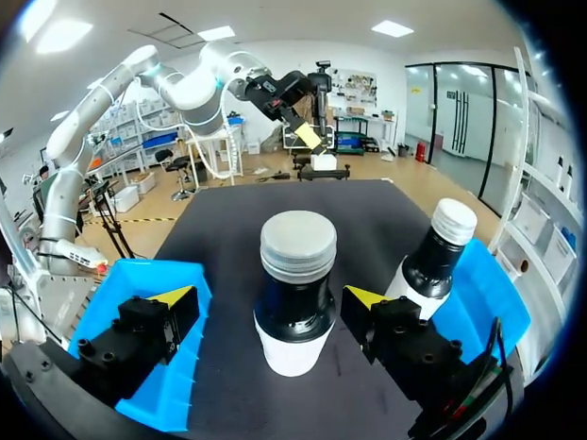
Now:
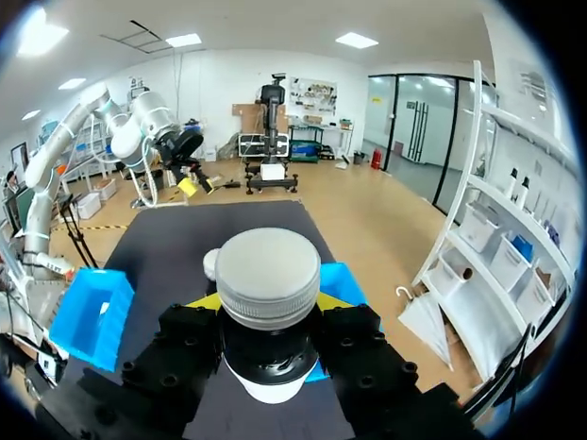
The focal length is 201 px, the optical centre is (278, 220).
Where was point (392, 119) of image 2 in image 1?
[433, 110]
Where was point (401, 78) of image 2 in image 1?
[438, 68]
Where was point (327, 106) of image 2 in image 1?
[368, 97]
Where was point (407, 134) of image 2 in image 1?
[449, 125]
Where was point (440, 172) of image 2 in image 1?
[484, 164]
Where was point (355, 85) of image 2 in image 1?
[393, 75]
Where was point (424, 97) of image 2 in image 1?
[462, 87]
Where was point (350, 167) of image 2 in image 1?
[396, 160]
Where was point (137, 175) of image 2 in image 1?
[179, 166]
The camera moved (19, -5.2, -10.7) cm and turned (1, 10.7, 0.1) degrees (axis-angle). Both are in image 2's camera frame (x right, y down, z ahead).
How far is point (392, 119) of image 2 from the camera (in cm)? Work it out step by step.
Match in image 1: (433, 110)
Lens distortion: too large to triangulate
Estimated depth ≈ 340.0 cm
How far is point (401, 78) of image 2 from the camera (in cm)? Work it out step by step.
Match in image 1: (438, 68)
Lens distortion: too large to triangulate
Estimated depth ≈ 277.7 cm
